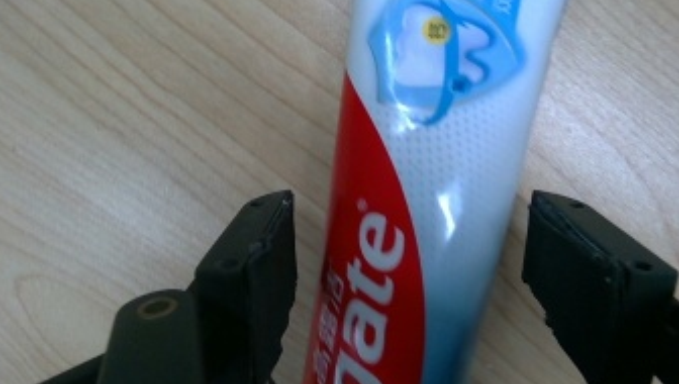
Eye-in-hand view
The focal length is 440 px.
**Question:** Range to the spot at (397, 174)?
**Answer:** 8.9 cm.

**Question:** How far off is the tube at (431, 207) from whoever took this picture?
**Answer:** 8.9 cm.

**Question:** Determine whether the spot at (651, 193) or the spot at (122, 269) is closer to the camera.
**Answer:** The spot at (651, 193).

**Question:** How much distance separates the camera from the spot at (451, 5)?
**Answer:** 8.9 cm.

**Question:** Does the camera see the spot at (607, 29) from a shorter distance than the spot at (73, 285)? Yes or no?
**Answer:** Yes.

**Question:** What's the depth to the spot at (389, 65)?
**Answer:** 9.0 cm.

